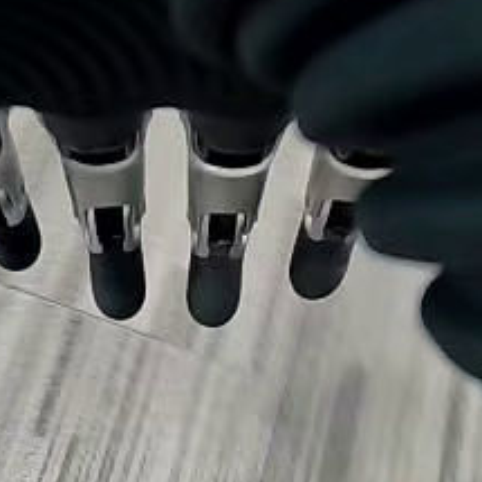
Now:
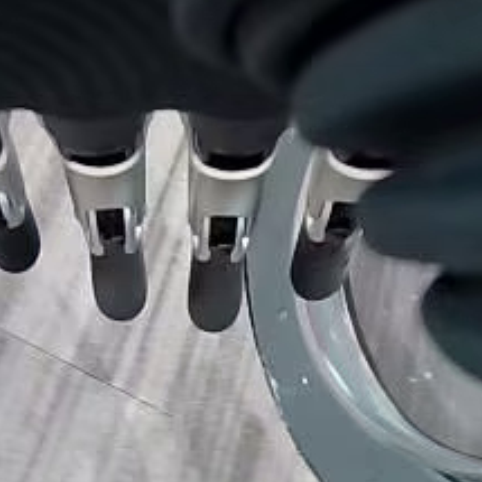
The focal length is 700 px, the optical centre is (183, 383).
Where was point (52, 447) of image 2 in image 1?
[135, 420]
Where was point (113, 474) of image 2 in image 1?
[200, 441]
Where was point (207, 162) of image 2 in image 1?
on the gripper
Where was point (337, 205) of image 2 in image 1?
on the gripper
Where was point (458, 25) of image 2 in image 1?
on the gripper
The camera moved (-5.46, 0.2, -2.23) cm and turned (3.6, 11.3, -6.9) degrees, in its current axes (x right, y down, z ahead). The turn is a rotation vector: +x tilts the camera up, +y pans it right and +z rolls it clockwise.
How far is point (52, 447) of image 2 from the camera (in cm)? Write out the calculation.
In image 1: (135, 420)
Lens distortion: small
Corrected for the turn = (135, 420) rotated by (-3.6, -11.3, 6.9) degrees = (-15, 452)
Parallax in x = -15 - 52 = -67 px
Pixels from centre = -15 - 183 = -198 px
Depth = (focal length * move right - pixels from centre * move ahead) / parallax = (700 * (-5.46) - (-198) * (-2.23)) / (-67) = (-3822 - 441.54) / (-67) = -4263.54 / (-67) = 63.6 cm
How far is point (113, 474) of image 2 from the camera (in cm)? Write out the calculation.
In image 1: (200, 441)
Lens distortion: small
Corrected for the turn = (200, 441) rotated by (-3.6, -11.3, 6.9) degrees = (51, 480)
Parallax in x = 51 - 113 = -62 px
Pixels from centre = 51 - 183 = -132 px
Depth = (focal length * move right - pixels from centre * move ahead) / parallax = (700 * (-5.46) - (-132) * (-2.23)) / (-62) = (-3822 - 294.36) / (-62) = -4116.36 / (-62) = 66.4 cm
